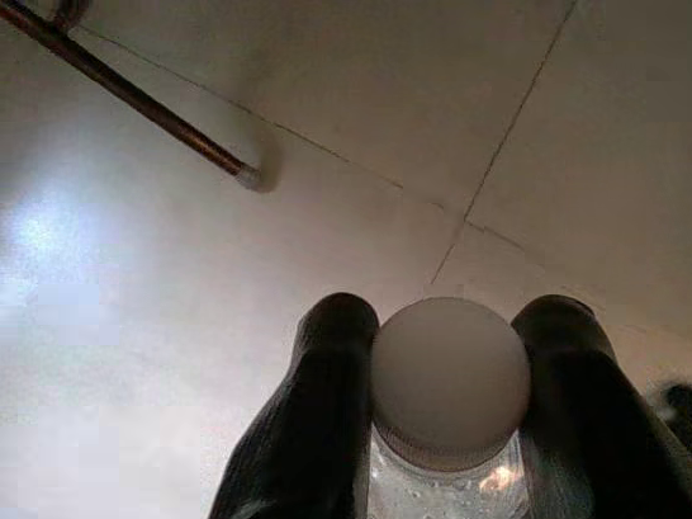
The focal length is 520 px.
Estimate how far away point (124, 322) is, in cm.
65.0
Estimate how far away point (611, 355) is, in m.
0.082
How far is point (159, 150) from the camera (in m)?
0.640
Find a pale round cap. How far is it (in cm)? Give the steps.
Position in the image: (449, 361)
Endpoints: (449, 298), (449, 470)
Size in the image = 470 - 298 = 172 px
Actual size ≈ 2.9 cm
Depth = focal length × actual size / size in the image = 520 × 2.9 / 172 = 8.8 cm
